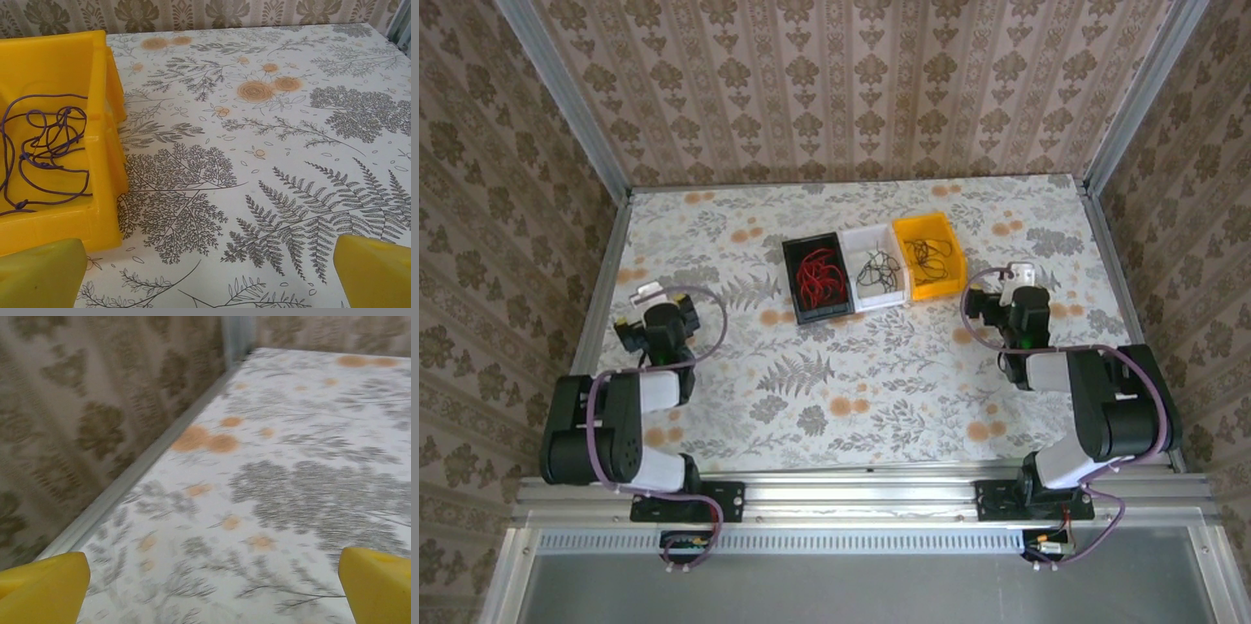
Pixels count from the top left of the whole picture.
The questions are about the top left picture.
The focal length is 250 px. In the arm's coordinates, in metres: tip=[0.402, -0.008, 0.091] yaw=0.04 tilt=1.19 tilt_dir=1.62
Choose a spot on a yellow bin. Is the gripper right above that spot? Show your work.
Yellow bin: at (106, 167)
Going straight down, the gripper lands at: (213, 300)
Error right in the image ≈ -0.057 m
Error up in the image ≈ 0.052 m
Image right, in the arm's axes = (cos(yaw), sin(yaw)) = (cos(0.04), sin(0.04)) = (0.999, 0.040)
Image up, in the arm's axes = (-sin(yaw), cos(yaw)) = (-0.040, 0.999)
Move = error right × image right + error up × image up = -0.057 × (0.999, 0.040) + 0.052 × (-0.040, 0.999) = (-0.059, 0.050) m
Goal = tip + move = (0.402, -0.008) + (-0.059, 0.050) = (0.343, 0.042) m
Distance to move = √((-0.059)² + 0.050²) = 0.077 m
Lined up (within 0.02 m)? 0.077 ≥ 0.02, so no
